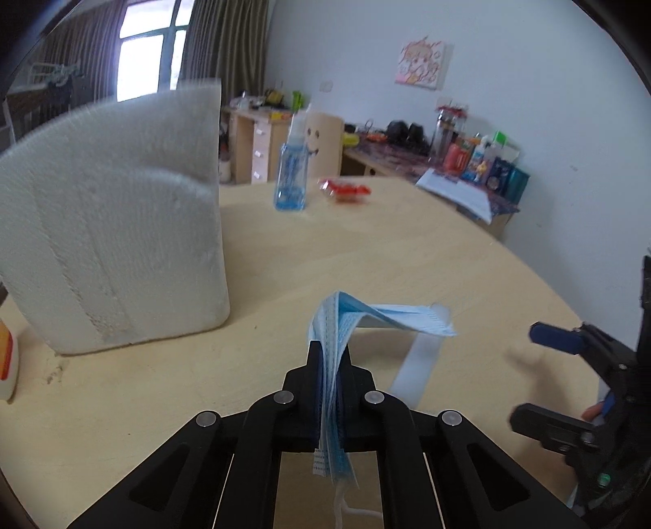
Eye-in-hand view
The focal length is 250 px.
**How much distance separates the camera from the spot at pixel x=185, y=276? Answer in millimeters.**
about 130 mm

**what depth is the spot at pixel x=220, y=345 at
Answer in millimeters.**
about 164 mm

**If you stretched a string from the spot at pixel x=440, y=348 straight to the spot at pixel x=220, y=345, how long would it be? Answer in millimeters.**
about 174 mm

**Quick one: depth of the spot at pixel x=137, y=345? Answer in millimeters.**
about 144 mm

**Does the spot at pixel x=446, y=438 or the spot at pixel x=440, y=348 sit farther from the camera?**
the spot at pixel x=440, y=348

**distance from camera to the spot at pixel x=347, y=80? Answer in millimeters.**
about 1333 mm

